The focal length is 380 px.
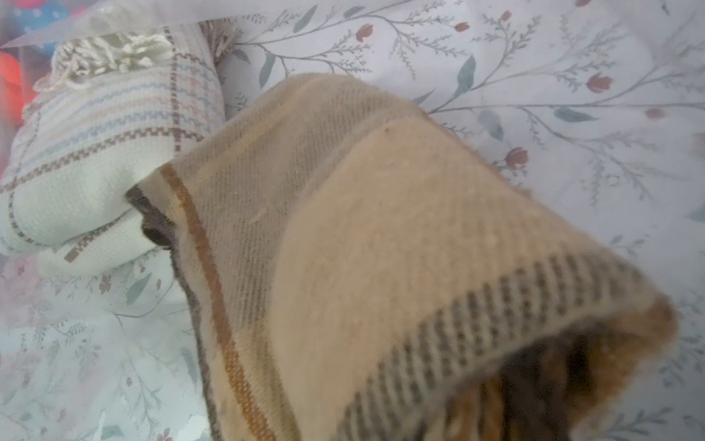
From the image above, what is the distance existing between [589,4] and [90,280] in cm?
44.9

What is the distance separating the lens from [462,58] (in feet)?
0.83

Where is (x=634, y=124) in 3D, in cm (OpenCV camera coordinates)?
(13.6, -4.2, 18.6)

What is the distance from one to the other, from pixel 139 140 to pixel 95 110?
0.159 feet

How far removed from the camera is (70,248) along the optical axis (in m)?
0.32

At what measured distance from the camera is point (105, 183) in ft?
0.88

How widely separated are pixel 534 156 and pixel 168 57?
0.28 m

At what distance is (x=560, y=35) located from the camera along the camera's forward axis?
225 mm

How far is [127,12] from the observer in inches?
13.12

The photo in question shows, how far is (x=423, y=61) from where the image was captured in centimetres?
26.8

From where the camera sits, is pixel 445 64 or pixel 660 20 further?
pixel 445 64

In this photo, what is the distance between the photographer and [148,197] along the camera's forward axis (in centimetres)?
21.0

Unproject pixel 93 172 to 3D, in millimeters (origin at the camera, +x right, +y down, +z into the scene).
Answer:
(-178, -30, 266)

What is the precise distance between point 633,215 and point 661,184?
0.02m

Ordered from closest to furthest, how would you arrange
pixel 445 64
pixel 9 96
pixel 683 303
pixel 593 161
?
pixel 683 303, pixel 593 161, pixel 445 64, pixel 9 96

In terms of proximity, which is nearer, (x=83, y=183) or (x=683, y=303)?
(x=683, y=303)

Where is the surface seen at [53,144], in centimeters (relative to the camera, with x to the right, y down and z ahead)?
(-21.2, -5.0, 27.8)

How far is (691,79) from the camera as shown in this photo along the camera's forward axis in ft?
0.60

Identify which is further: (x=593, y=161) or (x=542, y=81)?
(x=542, y=81)

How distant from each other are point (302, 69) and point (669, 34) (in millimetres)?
243

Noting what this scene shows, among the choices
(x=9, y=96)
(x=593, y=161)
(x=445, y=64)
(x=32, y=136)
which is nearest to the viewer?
(x=593, y=161)

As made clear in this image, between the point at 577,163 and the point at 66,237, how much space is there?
35.2cm

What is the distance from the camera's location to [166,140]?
0.27 meters
